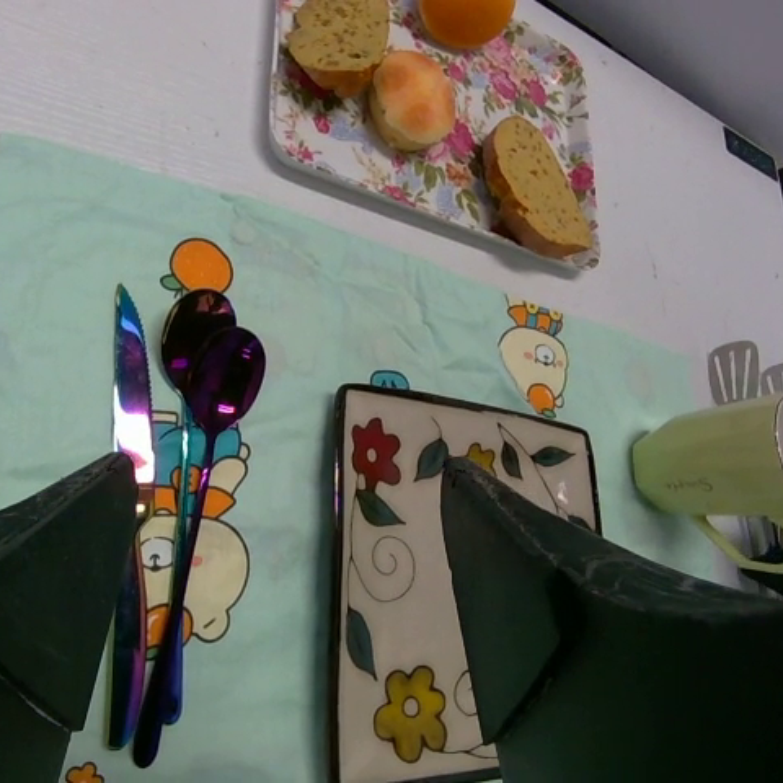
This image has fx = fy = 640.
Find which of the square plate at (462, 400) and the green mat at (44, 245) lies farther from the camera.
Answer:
the square plate
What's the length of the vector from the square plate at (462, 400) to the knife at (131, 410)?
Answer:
201 millimetres
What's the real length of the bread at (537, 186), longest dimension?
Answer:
105 millimetres
